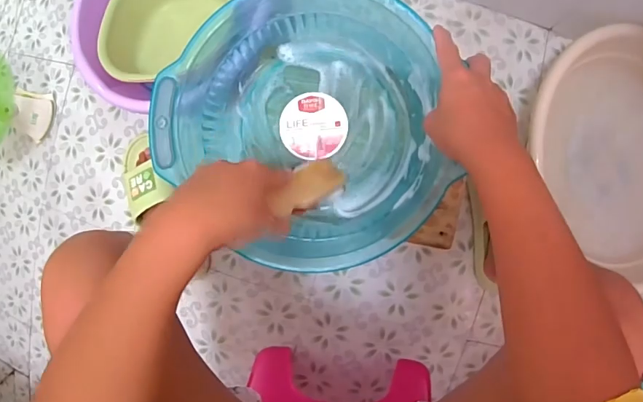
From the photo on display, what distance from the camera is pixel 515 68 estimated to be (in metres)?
0.745

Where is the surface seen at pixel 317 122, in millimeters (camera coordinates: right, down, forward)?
(-4, -92, 517)

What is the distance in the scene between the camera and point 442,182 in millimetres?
410

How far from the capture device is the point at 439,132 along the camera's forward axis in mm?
338

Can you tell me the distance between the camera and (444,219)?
0.518 metres

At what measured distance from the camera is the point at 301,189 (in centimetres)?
43.0

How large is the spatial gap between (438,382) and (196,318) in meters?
0.480

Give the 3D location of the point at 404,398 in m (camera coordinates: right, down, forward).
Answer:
(0.134, 0.326, 0.675)

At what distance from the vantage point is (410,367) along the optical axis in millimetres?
763

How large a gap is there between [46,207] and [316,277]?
60.8 cm

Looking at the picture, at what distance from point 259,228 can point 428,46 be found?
0.238m

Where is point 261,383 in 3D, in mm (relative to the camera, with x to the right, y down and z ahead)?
(-101, 303, 695)

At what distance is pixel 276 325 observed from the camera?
31.87 inches

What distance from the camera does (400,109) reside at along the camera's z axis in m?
0.512

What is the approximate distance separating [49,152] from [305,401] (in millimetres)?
723

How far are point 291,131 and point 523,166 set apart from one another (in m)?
0.296

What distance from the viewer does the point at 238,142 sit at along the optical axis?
1.708 ft
